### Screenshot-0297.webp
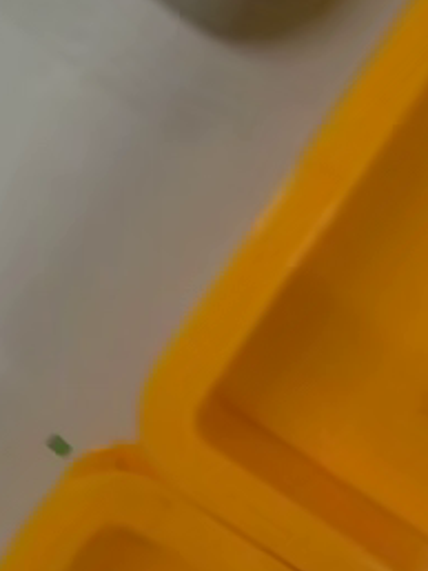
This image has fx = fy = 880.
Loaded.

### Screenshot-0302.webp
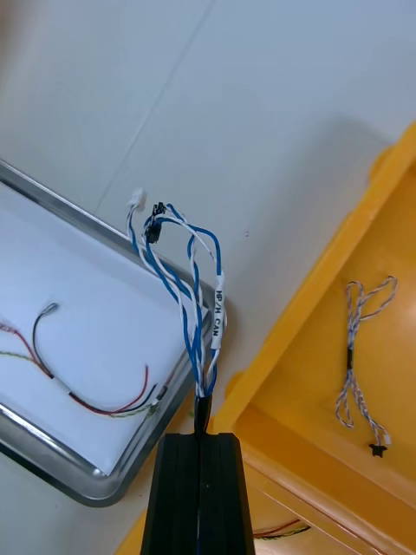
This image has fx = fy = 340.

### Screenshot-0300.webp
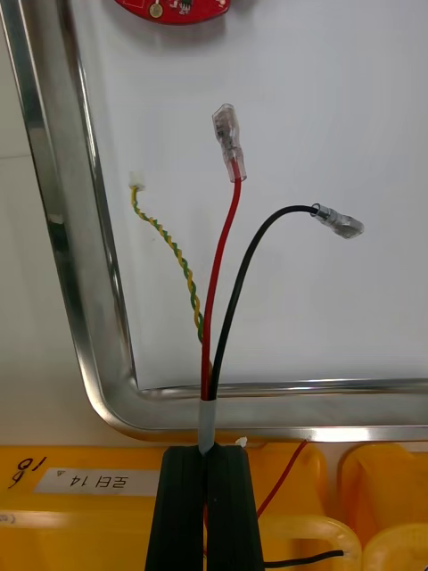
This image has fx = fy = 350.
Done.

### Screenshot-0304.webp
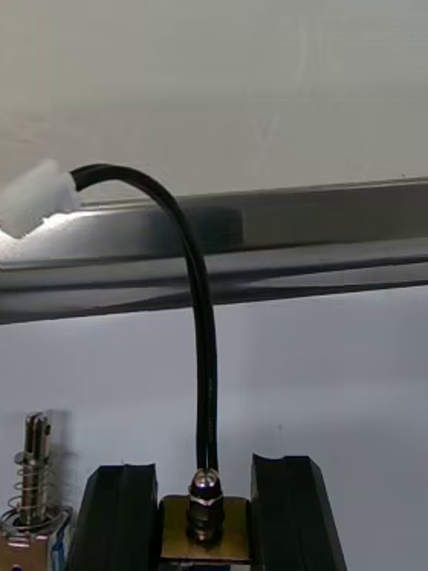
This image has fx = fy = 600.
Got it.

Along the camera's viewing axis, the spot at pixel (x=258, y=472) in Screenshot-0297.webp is 24.5 cm out.
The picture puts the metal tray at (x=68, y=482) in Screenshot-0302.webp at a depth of 34.2 cm.
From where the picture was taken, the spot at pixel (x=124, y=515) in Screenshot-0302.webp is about 37.1 cm away.
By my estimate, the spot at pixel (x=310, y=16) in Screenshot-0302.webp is 30.2 cm from the camera.
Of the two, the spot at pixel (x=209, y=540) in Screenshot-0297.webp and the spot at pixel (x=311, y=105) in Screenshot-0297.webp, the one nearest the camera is the spot at pixel (x=209, y=540) in Screenshot-0297.webp.
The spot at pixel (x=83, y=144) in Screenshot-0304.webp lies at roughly 14.7 cm from the camera.
